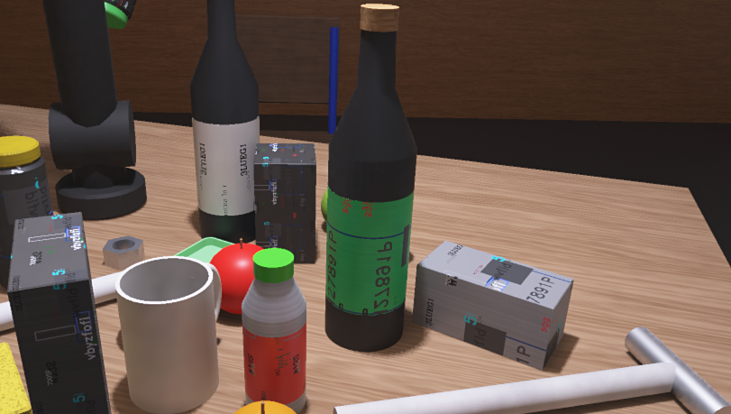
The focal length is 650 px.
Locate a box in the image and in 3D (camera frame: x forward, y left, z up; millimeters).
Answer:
[492, 302], at (590, -115, -86)

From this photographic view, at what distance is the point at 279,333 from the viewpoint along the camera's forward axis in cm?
48.1

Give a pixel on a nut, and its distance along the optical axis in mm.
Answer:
[123, 252], 711 mm

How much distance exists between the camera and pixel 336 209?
0.556 meters

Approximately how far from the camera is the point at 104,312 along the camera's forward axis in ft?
2.098

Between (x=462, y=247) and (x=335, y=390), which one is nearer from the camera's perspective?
(x=335, y=390)

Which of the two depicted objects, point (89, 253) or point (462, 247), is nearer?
point (462, 247)

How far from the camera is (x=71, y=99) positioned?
773 mm

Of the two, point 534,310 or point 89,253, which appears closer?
point 534,310

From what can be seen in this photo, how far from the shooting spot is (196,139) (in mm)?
739

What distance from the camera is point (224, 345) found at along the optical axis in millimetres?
600

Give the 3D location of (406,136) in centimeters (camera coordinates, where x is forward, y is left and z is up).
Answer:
(53.9, -3.4, 5.8)

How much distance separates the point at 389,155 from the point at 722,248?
8.323 ft

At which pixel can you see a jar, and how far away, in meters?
(11,191), 0.615 meters

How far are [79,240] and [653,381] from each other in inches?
18.04

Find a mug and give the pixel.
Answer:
(169, 332)

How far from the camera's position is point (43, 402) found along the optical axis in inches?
13.99

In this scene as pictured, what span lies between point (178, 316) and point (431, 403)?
0.204 metres

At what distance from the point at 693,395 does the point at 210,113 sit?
536 millimetres

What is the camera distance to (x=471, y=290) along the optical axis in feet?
1.960

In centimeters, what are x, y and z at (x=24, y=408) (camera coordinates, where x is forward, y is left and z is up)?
(46.2, 24.2, -14.3)
